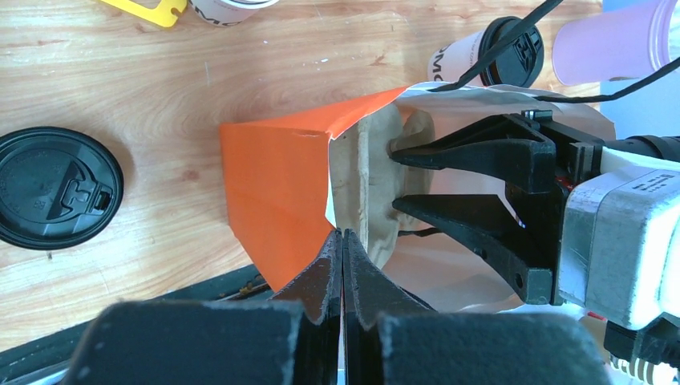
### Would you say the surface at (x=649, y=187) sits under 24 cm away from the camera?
Yes

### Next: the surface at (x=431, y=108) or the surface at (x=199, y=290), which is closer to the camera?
The nearer one is the surface at (x=431, y=108).

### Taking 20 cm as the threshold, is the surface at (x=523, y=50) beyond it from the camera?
Yes

